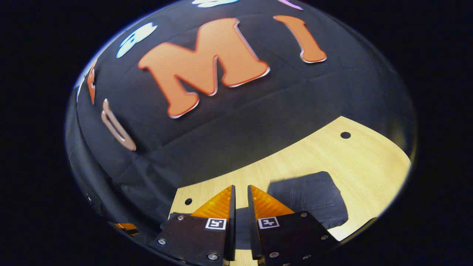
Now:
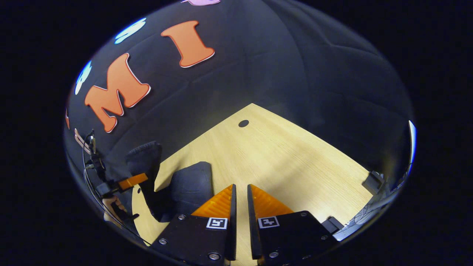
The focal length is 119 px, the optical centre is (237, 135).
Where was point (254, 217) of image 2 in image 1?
on the gripper
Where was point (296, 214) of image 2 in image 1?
on the gripper
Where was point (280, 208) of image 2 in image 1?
on the gripper
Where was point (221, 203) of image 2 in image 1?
on the gripper
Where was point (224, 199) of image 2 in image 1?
on the gripper
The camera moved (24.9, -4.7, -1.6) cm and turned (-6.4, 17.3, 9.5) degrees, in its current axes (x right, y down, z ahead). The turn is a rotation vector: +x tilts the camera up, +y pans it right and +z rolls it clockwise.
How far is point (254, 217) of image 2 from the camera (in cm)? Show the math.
Same point in image 1: it moves with the camera, so can't triangulate
Depth by eye ≈ 7.5 cm
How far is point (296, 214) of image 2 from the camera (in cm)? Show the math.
Same point in image 1: it moves with the camera, so can't triangulate
Depth by eye ≈ 6.1 cm
